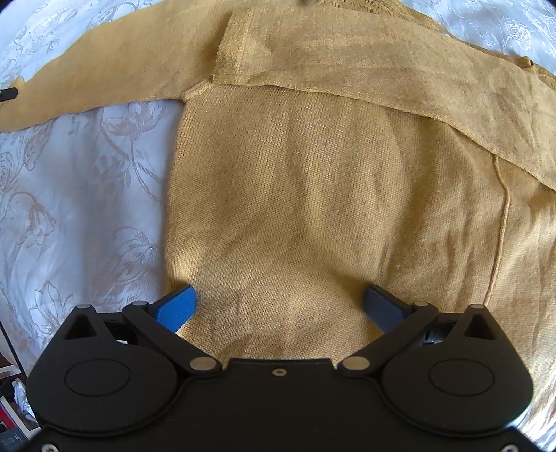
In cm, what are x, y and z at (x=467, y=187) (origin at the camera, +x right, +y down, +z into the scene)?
(10.3, -2.2, 11.6)

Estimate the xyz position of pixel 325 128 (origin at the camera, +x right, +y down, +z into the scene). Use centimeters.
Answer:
(2.4, -5.3, 13.2)

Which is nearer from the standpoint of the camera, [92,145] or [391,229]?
[391,229]

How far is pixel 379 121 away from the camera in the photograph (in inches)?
5.08

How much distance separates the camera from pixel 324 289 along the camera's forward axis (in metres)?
0.12

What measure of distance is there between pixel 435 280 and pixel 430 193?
45mm

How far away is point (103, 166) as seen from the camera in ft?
0.47

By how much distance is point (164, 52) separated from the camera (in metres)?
0.15

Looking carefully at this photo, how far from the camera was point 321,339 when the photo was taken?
4.83 inches

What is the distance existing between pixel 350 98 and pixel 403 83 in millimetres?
39

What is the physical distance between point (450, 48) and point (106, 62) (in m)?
0.30

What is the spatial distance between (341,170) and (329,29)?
0.371 ft

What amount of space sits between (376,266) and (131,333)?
0.11 m

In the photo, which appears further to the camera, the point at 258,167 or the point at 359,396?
the point at 258,167

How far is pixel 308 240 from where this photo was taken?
0.12m

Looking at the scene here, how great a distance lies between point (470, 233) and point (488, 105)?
10.1cm

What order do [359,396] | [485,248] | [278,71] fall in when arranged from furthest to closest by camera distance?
1. [278,71]
2. [485,248]
3. [359,396]

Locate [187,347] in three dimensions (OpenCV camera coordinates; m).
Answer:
(-0.026, 0.033, 0.063)

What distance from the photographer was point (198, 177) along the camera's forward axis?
0.13 m

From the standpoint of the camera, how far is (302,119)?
0.13 m

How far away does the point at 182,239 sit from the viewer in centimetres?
12.7

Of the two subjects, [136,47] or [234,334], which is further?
[136,47]

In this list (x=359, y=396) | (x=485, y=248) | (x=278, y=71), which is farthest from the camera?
(x=278, y=71)
